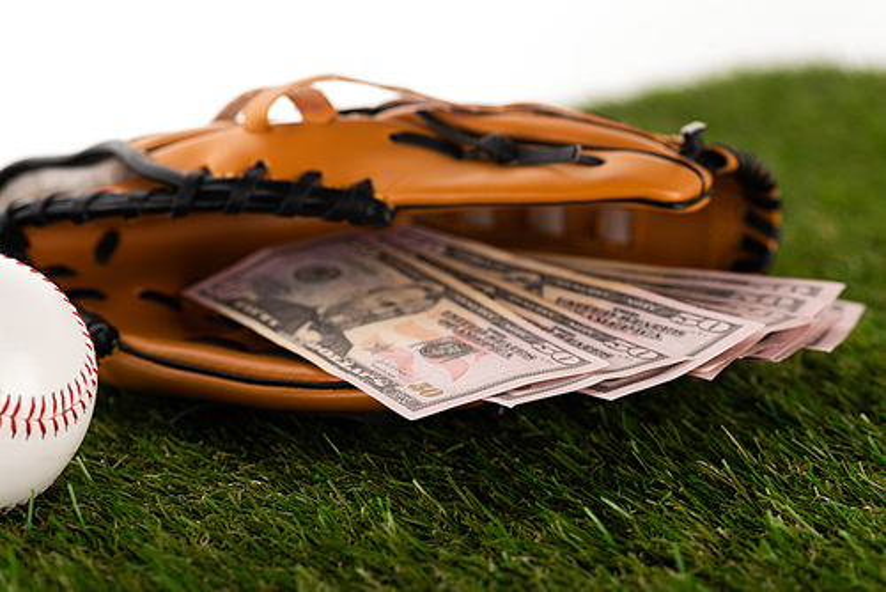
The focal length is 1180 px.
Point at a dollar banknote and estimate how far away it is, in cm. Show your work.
Pixel: (390, 325)
Opposite edges: (206, 279), (606, 364)
Apparent size = √((606 - 206)² + (364 - 279)²) = 409 px
True size ≈ 13.2 cm
Depth = focal length × true size / apparent size = 1180 × 13.2 / 409 = 38.1 cm
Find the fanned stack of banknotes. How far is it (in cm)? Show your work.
Pixel: (511, 318)
Opposite edges: (186, 291), (851, 328)
Apparent size = √((851 - 186)² + (328 - 291)²) = 666 px
True size ≈ 21.5 cm
Depth = focal length × true size / apparent size = 1180 × 21.5 / 666 = 38.1 cm
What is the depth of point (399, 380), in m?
0.344
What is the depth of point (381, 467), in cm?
34.2
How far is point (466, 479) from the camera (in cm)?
33.5
